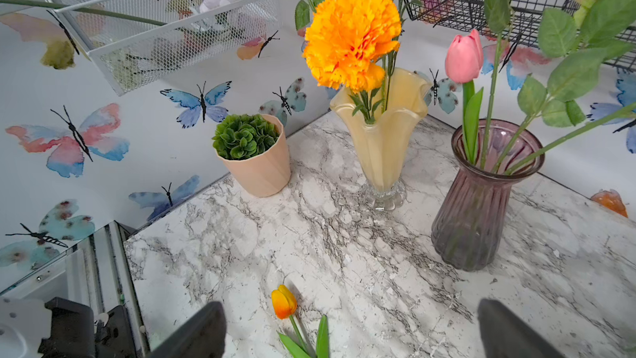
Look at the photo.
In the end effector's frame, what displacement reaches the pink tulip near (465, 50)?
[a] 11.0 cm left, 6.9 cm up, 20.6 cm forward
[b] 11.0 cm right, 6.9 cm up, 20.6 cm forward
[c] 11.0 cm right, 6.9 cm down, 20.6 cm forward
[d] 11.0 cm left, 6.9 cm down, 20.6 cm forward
b
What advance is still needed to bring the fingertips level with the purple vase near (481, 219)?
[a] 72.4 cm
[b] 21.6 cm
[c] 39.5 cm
b
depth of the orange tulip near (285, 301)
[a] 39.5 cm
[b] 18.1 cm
a
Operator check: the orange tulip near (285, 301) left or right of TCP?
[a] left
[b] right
a
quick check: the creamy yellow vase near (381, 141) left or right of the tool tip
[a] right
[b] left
a
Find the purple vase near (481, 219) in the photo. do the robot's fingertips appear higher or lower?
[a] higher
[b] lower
b
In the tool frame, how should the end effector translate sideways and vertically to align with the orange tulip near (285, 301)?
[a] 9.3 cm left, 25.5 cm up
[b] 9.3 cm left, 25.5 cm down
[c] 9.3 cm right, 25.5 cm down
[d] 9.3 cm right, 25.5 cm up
b
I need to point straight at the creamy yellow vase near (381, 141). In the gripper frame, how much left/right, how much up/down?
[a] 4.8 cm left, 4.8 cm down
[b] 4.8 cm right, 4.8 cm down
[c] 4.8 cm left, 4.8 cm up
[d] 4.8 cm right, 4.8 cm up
b
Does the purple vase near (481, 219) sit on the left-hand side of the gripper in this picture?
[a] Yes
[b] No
b
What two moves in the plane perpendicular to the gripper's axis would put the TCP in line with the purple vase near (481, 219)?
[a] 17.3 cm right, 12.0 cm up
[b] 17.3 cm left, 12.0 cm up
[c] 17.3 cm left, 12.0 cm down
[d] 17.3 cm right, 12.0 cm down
d
